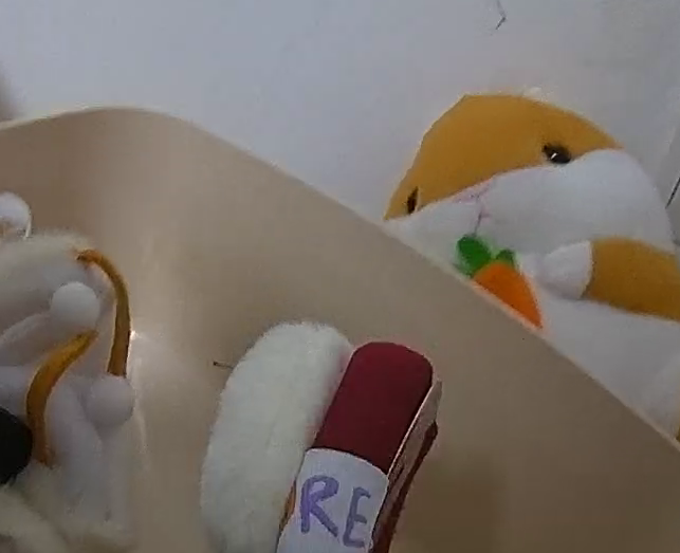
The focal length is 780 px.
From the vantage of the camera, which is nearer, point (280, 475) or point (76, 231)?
point (280, 475)

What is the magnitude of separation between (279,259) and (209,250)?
0.037 metres

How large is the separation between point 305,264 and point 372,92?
0.107m

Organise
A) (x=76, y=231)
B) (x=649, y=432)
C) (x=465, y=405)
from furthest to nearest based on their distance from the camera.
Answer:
(x=76, y=231) > (x=465, y=405) > (x=649, y=432)

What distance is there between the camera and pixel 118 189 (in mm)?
325

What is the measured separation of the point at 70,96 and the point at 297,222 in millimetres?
185

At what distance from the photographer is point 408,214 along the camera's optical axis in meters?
0.307

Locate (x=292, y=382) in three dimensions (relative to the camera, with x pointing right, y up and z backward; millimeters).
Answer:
(-7, -16, -121)

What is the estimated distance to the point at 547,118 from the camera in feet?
0.991

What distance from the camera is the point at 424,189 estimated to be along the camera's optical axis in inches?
11.85

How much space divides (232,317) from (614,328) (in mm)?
152

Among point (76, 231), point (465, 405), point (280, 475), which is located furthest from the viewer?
point (76, 231)

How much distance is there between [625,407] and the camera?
0.213m

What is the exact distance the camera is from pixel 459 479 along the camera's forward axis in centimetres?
26.4

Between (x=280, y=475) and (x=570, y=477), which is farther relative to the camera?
(x=570, y=477)

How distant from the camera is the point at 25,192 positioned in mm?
305

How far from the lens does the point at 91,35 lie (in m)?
0.375

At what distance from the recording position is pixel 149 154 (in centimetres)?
31.9

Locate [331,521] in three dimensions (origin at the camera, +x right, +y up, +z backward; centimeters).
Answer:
(-0.1, -3.5, -10.9)

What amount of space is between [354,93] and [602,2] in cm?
12.0

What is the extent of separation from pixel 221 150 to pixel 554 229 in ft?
0.422

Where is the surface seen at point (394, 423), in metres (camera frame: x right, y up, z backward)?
(0.008, -0.022, -0.117)
